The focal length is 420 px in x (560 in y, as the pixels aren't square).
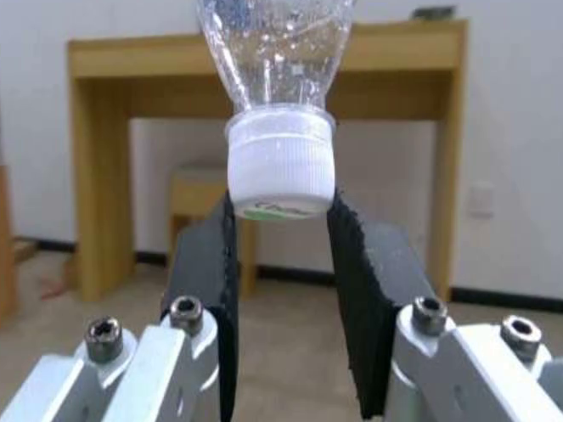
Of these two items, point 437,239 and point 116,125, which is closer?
point 437,239

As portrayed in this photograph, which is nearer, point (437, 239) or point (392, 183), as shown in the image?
point (437, 239)

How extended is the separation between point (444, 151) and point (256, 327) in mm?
760

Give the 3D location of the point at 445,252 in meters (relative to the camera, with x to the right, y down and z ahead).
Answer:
(0.490, 0.095, 1.273)

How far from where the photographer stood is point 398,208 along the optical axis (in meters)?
1.731

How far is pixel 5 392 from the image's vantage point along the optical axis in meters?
1.096

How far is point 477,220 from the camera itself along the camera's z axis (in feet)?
5.438

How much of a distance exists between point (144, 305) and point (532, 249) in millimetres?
1511

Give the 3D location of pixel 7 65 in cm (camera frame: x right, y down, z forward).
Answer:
(-146.9, -58.6, 209.7)

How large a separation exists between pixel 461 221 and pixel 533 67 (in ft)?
1.560

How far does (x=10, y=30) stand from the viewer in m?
2.064

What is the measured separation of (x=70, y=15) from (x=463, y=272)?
2017 mm

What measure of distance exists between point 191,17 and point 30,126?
1.028 metres

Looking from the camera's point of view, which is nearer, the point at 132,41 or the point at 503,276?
the point at 132,41

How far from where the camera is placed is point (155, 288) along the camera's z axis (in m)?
1.768

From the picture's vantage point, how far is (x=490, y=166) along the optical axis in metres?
1.627

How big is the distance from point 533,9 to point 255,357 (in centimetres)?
133.4

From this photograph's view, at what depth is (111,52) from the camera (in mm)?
1423

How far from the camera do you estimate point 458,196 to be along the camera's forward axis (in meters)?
1.661

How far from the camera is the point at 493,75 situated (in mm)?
1588

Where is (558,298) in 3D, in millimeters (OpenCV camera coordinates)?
(1044, 251, 1630)
